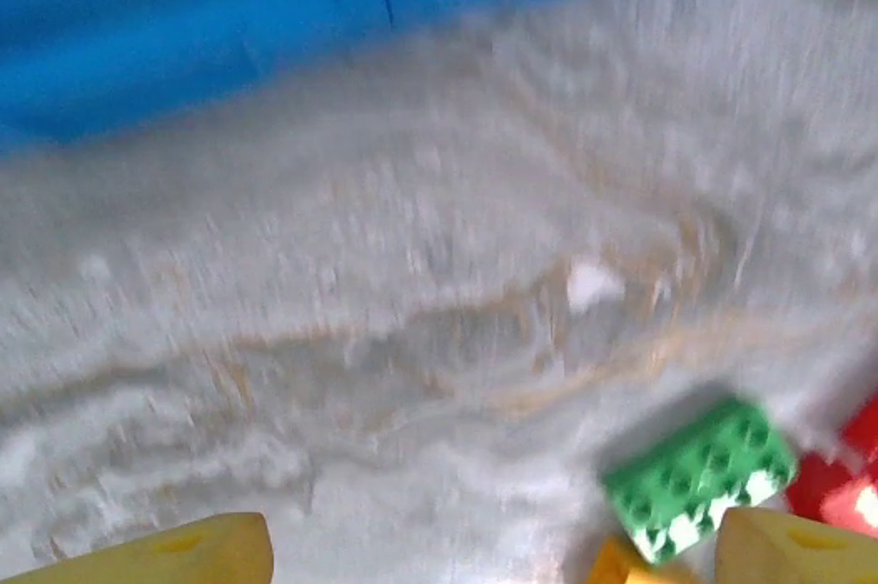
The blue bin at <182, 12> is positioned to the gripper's left.
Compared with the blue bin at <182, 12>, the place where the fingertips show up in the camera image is lower.
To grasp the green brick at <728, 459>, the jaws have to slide right.
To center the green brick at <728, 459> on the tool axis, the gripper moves 8.4 cm right and 7.7 cm down.
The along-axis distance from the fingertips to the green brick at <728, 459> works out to 11.5 cm.
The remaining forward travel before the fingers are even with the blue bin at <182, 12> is 12.3 cm.
